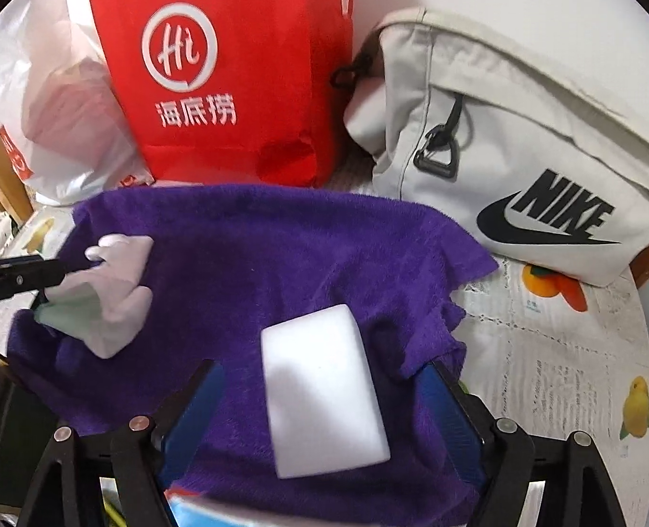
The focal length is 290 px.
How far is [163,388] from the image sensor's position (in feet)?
0.521

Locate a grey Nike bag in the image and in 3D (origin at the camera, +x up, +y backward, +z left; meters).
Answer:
[532,152], at (0.079, -0.155, -0.142)

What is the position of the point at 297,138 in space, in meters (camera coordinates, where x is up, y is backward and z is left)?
(0.102, -0.224, 0.022)

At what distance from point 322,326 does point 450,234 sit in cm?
11.6

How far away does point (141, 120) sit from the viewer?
0.243m

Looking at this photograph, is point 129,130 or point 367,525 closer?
point 367,525

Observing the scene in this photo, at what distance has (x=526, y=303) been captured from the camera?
20.2 cm

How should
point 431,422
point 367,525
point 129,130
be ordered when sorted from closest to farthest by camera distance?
1. point 367,525
2. point 431,422
3. point 129,130

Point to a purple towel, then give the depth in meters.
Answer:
(269, 257), 0.222 meters

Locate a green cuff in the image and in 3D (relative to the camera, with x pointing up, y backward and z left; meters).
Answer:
(112, 295), at (-0.020, -0.173, 0.154)

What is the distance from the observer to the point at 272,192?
0.227 metres

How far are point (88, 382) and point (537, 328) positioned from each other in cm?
35.4

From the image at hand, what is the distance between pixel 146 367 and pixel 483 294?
0.846 ft

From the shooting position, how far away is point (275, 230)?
0.778ft

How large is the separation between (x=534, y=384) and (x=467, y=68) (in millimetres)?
225

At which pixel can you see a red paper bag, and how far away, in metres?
(231, 80), 0.191 metres

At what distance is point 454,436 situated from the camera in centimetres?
7.6

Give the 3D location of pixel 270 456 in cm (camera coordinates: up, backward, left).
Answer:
(-10.3, -13.1, 2.9)

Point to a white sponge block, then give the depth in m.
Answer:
(322,391), 0.124 m

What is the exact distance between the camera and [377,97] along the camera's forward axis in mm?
212

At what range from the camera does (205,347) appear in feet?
0.584

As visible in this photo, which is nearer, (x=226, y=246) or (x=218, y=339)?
(x=218, y=339)

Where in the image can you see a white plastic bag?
(59,119)
